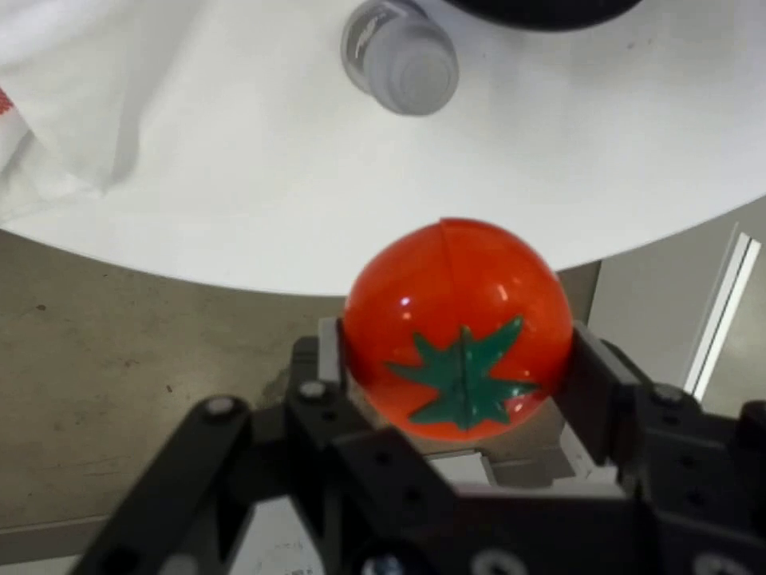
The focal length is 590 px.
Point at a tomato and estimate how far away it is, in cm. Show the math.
Pixel: (445, 272)
Opposite edges: (362, 388), (555, 276)
Size in the image = √((555 - 362)² + (388 - 276)²) = 223 px
Actual size ≈ 5.6 cm
Distance from the camera = focal length × actual size / size in the image = 590 × 5.6 / 223 = 14.8 cm
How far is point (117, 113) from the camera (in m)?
0.246
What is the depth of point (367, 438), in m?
0.101
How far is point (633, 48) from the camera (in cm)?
30.5
